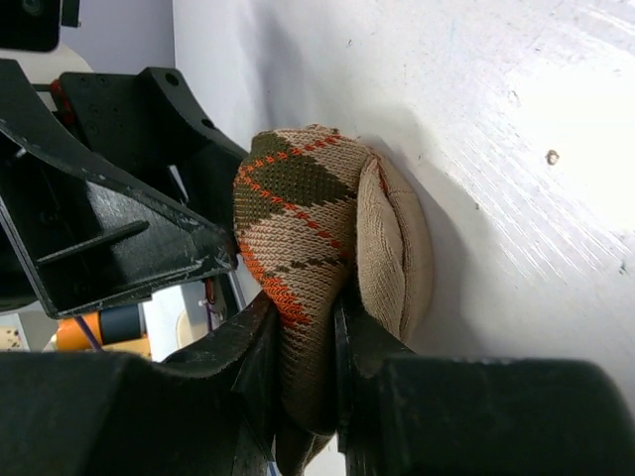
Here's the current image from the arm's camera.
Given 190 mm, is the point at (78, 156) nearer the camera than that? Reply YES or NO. YES
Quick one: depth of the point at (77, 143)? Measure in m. about 0.142 m
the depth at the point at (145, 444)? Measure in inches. about 1.2 in
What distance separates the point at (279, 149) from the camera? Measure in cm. about 11.3 cm
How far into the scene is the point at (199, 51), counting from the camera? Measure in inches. about 13.9 in
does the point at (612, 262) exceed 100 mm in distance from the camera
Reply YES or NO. NO
